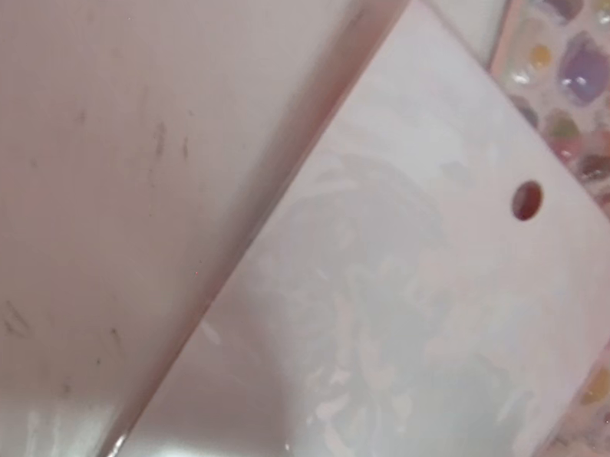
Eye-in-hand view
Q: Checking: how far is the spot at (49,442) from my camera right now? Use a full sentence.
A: The distance from the camera to the spot at (49,442) is 8.4cm.
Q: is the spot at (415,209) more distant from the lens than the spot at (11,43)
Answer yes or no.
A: yes
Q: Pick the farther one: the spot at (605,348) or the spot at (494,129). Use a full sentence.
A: Of the spot at (605,348) and the spot at (494,129), the one with the larger depth is the spot at (605,348).
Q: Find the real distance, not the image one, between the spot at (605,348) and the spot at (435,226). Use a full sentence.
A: Going straight from the spot at (605,348) to the spot at (435,226) covers 7.0cm.
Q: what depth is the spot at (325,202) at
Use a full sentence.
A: The camera's distance to the spot at (325,202) comes out to 10.4cm.
